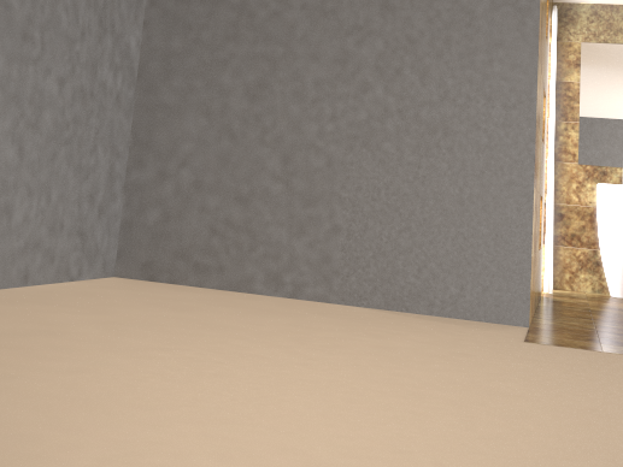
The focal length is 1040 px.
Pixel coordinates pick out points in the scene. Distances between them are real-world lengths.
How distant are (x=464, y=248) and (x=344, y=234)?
0.65 m

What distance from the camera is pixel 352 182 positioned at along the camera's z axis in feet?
19.4

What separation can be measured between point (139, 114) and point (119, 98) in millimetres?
229

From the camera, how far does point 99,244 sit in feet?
19.6

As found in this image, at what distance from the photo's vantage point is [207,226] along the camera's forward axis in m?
6.10

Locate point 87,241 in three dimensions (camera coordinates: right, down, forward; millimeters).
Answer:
(-1225, 41, 5821)

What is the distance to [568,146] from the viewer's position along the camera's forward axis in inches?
368

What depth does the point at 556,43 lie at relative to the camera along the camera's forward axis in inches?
332

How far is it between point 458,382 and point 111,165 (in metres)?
2.99

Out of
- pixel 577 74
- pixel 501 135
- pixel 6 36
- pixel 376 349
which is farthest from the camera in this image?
pixel 577 74

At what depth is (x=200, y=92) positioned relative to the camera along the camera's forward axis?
20.0 ft

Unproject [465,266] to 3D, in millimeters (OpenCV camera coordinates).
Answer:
(812, 156, 5777)

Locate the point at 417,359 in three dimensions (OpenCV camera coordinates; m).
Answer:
(0.38, 0.44, 4.07)

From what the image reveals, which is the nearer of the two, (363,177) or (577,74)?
(363,177)

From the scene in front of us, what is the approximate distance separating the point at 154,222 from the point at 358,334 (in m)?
1.93

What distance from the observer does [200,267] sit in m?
6.11

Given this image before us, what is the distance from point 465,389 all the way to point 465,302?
2311mm

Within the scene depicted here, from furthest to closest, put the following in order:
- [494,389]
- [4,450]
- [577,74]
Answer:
[577,74], [494,389], [4,450]

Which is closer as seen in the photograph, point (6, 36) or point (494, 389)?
point (494, 389)

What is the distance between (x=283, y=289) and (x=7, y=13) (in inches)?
87.9

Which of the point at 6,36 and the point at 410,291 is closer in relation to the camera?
the point at 6,36

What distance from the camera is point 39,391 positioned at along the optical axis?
2742 millimetres

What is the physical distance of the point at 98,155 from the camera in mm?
5815
